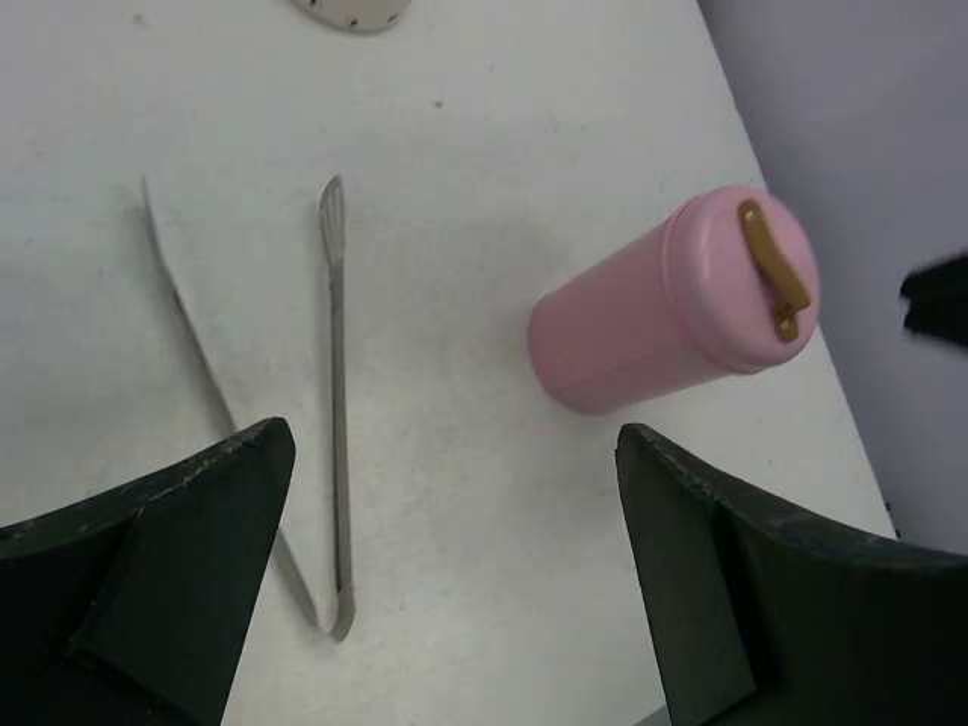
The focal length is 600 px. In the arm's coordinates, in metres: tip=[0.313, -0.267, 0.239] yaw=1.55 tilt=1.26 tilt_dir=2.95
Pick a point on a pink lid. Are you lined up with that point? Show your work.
Pink lid: pixel (723, 298)
Where the gripper would land if lowered straight down: (274, 509)
Offset right in the image ≈ 0.182 m
Offset up in the image ≈ 0.102 m
Image right, in the arm's axes = (cos(yaw), sin(yaw)) = (cos(1.55), sin(1.55)) = (0.021, 1.000)
Image up, in the arm's axes = (-sin(yaw), cos(yaw)) = (-1.000, 0.021)
Move = offset right × image right + offset up × image up = 0.182 × (0.021, 1.000) + 0.102 × (-1.000, 0.021) = (-0.098, 0.184) m
New position = tip + move = (0.313, -0.267) + (-0.098, 0.184) = (0.215, -0.083) m
Distance to move = √((-0.098)² + 0.184²) = 0.208 m
Lined up (within 0.02 m)? 0.208 ≥ 0.02, so no
